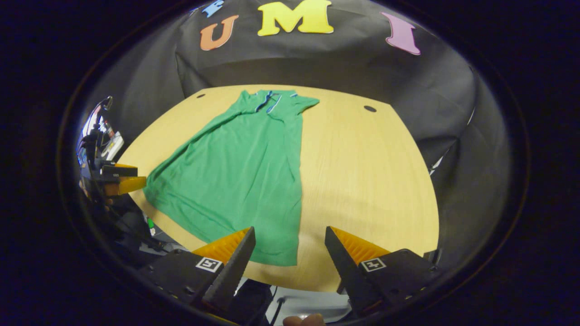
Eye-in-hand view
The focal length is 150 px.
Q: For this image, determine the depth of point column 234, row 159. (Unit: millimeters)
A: 292 mm
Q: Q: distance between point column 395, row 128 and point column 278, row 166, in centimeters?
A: 42.5 cm
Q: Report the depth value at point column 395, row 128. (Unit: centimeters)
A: 38.3 cm
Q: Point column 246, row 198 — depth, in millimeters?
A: 233 mm
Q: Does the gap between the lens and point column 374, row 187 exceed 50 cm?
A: No
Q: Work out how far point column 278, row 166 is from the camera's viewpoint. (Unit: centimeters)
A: 27.9 cm
